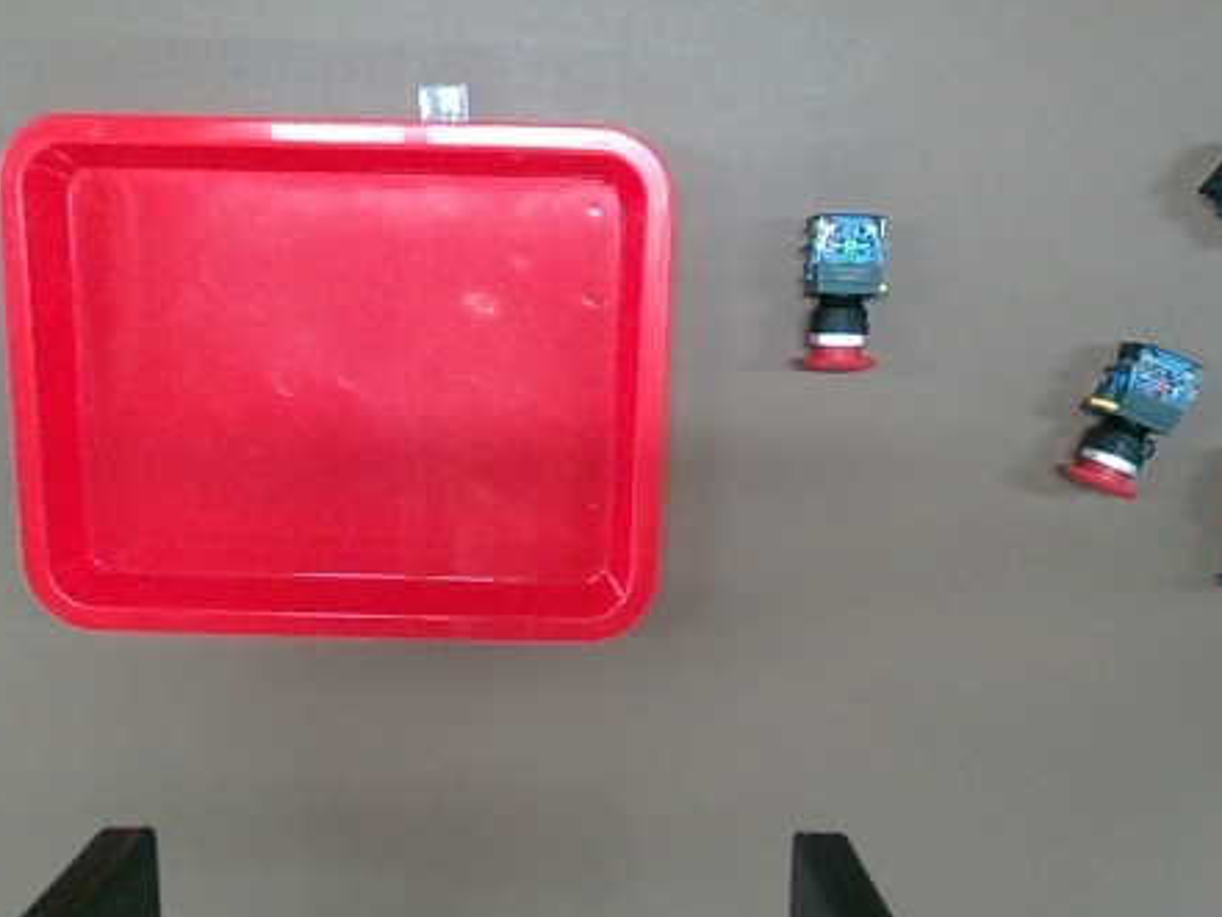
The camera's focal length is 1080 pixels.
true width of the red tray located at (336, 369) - 32.8 cm.
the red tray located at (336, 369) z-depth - 56.9 cm.
